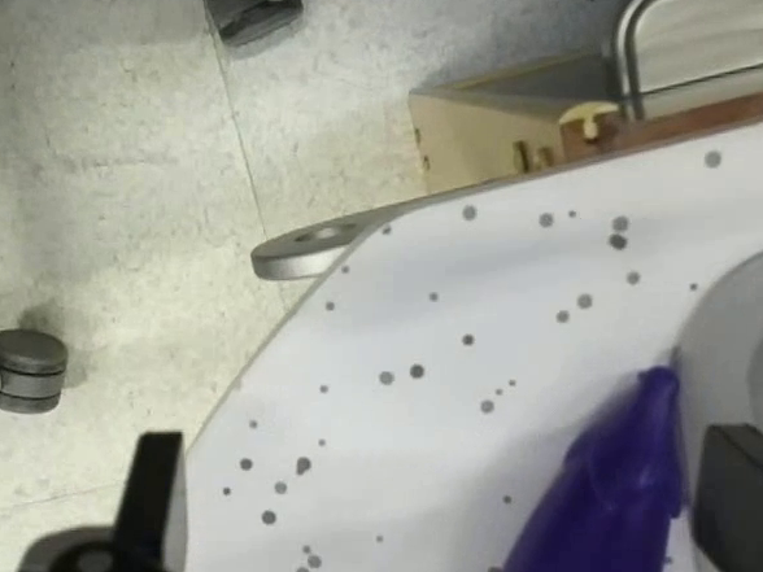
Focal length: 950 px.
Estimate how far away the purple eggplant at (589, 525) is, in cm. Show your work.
True size ≈ 2.5 cm
Edges: (538, 506), (665, 554)
Apparent size = √((665 − 538)² + (554 − 506)²) = 136 px
Depth = focal length × true size ÷ apparent size = 950 × 2.5 ÷ 136 = 17.5 cm
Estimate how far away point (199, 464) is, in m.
0.216
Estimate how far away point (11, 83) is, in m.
0.789
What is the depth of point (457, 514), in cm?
21.3
